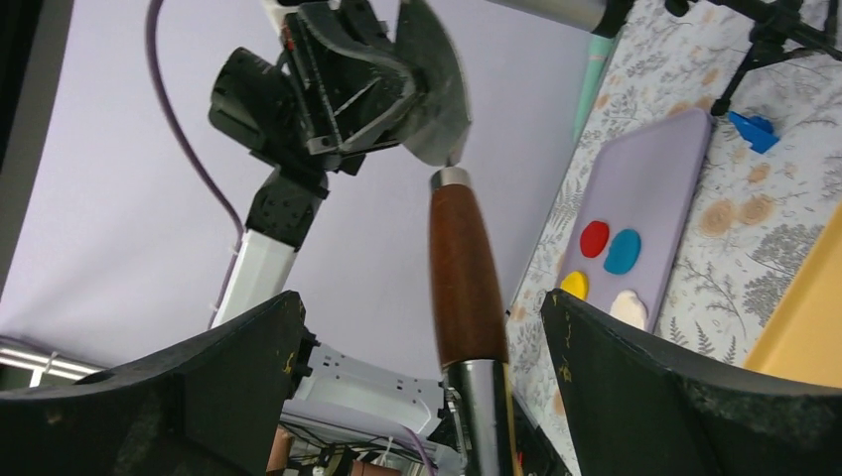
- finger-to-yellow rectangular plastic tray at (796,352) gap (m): 0.335
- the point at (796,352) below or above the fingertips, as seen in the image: below
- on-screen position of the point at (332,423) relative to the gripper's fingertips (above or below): below
